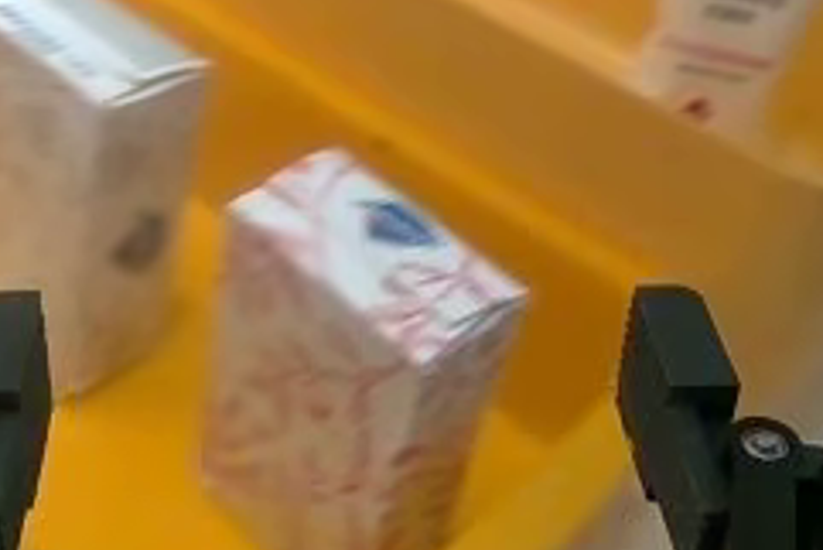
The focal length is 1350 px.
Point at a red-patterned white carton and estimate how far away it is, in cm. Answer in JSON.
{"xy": [367, 329], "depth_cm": 27.6}
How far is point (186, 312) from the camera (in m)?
0.41
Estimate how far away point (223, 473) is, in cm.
34.4
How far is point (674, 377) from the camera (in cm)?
16.4
